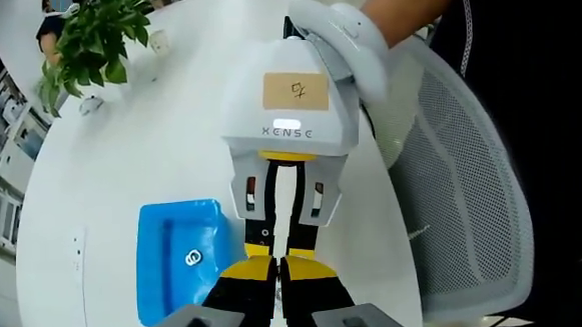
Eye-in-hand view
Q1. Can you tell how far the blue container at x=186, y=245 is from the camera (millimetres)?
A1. The blue container at x=186, y=245 sits about 262 mm away.

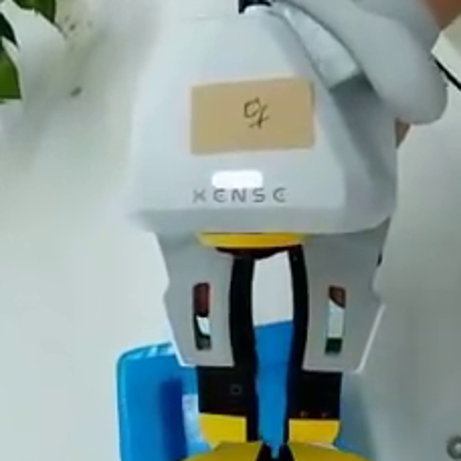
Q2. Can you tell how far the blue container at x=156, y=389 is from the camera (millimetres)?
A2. The blue container at x=156, y=389 sits about 271 mm away.

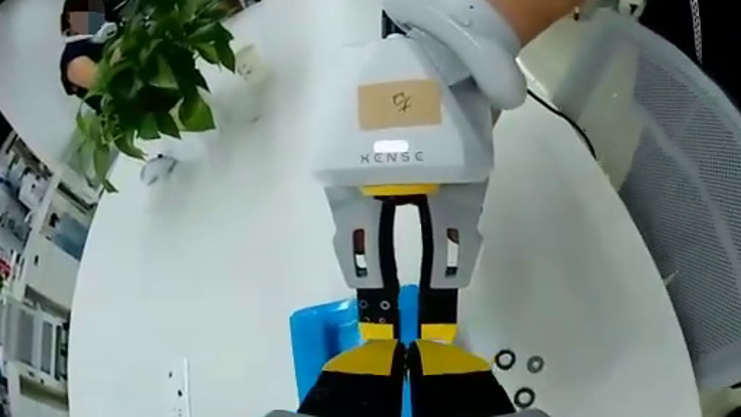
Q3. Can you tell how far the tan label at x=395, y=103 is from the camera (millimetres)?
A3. The tan label at x=395, y=103 sits about 90 mm away.

